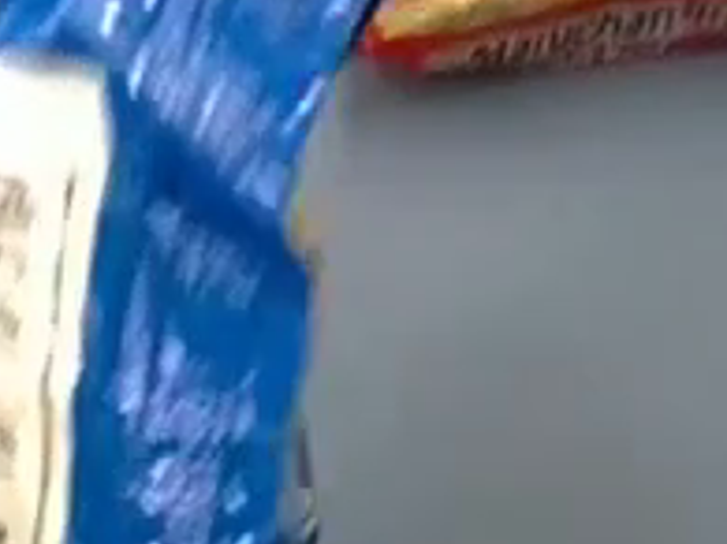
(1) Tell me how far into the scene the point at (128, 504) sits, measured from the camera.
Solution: Approx. 79 millimetres.
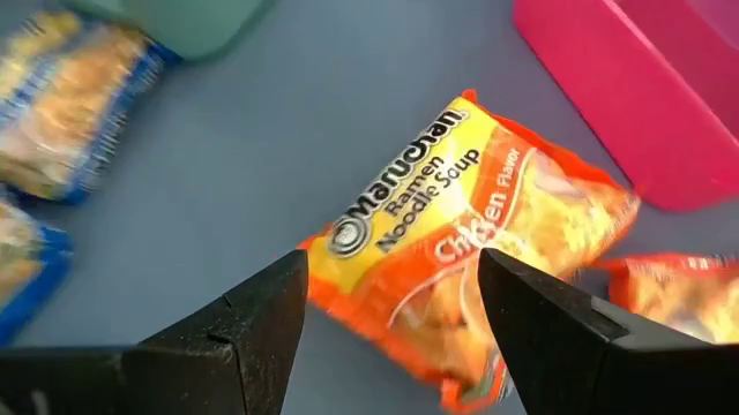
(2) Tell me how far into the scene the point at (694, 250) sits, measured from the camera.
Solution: Approx. 191 millimetres.
